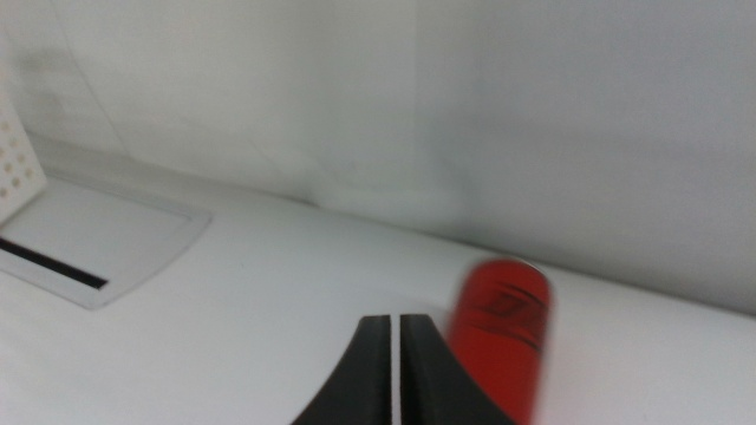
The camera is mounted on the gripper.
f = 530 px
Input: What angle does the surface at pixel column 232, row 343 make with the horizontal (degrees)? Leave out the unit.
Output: 0
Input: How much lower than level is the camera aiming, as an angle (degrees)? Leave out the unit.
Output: 35
